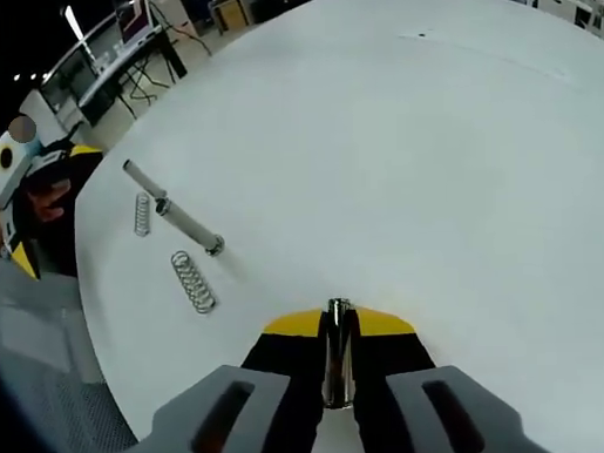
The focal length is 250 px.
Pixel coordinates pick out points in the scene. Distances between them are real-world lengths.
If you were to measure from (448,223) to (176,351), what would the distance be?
0.20 m

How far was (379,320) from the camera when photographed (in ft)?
0.30

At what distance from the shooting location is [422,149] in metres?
0.16

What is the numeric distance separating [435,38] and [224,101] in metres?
0.33

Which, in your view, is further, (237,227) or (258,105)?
(258,105)

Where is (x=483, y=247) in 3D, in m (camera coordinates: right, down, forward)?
(0.103, 0.014, 0.115)

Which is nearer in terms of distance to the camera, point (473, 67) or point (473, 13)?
point (473, 67)

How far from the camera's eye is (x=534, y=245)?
0.10 m

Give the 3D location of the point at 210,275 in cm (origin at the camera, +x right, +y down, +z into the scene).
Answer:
(-6.7, 3.6, 17.1)

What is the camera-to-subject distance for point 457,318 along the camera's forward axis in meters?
0.10

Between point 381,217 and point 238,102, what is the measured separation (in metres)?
0.25

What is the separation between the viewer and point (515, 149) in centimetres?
13.2

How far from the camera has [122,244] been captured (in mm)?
233

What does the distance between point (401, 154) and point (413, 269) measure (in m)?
0.09

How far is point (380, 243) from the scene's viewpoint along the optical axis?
0.460ft

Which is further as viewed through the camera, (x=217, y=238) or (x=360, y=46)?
(x=360, y=46)

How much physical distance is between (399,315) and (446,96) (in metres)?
0.20

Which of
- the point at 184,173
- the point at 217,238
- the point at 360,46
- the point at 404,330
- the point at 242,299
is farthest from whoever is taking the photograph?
the point at 360,46

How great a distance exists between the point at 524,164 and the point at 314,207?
0.532 feet

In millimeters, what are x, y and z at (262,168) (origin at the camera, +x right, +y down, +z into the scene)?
(-34, -49, 206)

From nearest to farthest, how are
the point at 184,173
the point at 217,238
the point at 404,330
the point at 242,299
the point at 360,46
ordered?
the point at 404,330
the point at 242,299
the point at 217,238
the point at 184,173
the point at 360,46

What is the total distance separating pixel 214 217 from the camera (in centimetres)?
19.7

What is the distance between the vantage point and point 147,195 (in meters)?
0.25
